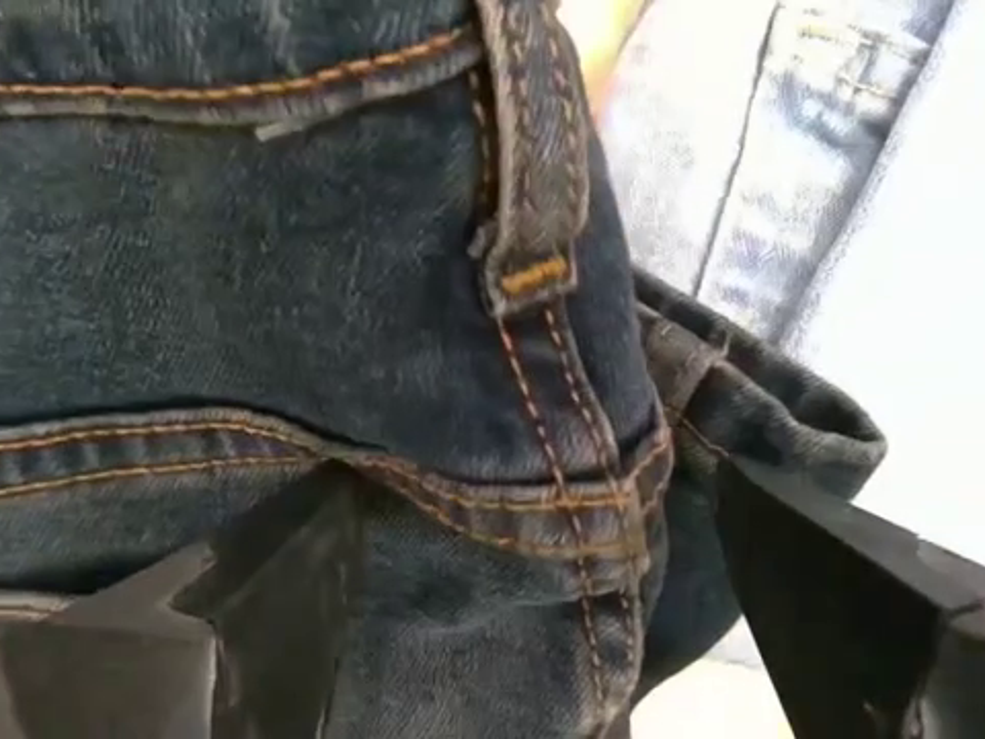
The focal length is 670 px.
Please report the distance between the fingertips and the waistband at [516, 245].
4.4 centimetres from the fingertips.
